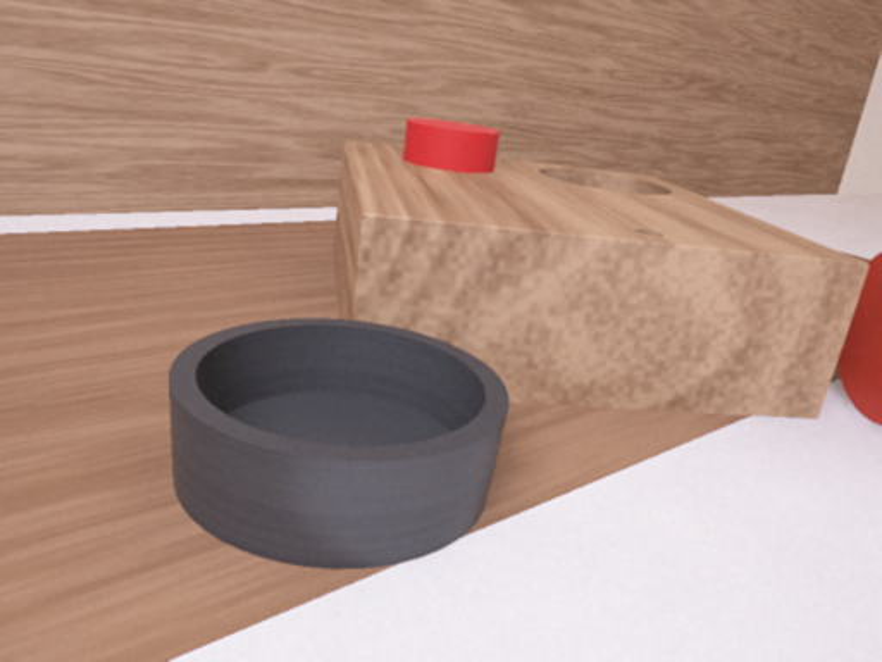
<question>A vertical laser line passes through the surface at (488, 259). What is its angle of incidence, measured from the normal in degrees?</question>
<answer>about 90 deg</answer>
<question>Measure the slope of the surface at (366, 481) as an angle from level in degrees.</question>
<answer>about 87 deg</answer>
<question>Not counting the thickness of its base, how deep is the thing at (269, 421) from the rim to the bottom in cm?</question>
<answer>about 2 centimetres</answer>
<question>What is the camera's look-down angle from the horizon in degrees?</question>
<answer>about 20 deg</answer>
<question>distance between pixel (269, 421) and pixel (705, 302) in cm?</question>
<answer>about 12 centimetres</answer>
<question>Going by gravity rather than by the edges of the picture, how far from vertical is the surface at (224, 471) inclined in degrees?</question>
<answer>about 3 deg</answer>
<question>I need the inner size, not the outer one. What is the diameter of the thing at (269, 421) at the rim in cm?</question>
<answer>about 6 centimetres</answer>
